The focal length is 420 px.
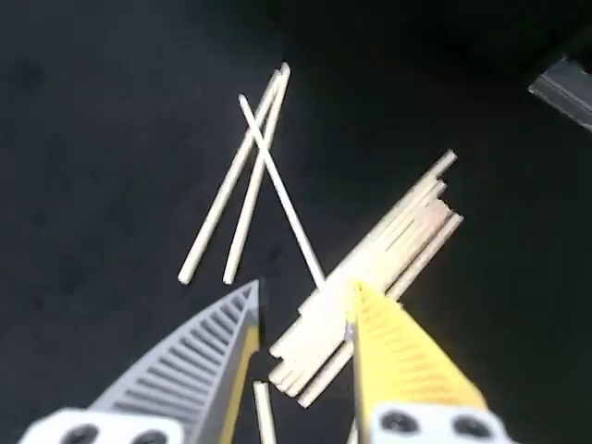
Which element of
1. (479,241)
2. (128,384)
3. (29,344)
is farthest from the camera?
(479,241)

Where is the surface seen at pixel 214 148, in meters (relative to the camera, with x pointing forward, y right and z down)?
(0.320, -0.055, -0.052)

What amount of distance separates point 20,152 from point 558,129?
1.452 ft

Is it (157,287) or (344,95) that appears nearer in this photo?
(157,287)

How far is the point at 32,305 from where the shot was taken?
0.264m

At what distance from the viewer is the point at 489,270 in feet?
1.058

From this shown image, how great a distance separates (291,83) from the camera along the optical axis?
352 millimetres

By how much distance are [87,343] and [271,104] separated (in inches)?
8.60

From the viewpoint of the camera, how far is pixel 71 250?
27.9 cm

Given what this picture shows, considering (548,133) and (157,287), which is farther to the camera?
(548,133)

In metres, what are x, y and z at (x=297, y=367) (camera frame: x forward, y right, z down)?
(0.275, 0.008, 0.098)

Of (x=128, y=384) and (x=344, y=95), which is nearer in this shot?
(x=128, y=384)

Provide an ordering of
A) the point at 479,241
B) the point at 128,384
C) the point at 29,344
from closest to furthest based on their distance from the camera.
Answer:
the point at 128,384 < the point at 29,344 < the point at 479,241

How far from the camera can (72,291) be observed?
27.1cm

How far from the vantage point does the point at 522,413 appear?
0.290m

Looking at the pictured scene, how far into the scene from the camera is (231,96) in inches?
13.32

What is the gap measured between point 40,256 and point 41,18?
19.7 cm

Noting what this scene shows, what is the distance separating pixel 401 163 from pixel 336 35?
0.133 m

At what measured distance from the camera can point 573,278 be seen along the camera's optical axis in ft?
1.090

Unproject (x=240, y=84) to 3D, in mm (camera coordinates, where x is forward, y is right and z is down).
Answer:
(344, -37, -108)

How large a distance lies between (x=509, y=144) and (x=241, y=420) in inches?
12.16

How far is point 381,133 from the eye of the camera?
34.9cm

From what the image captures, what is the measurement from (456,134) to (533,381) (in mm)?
200
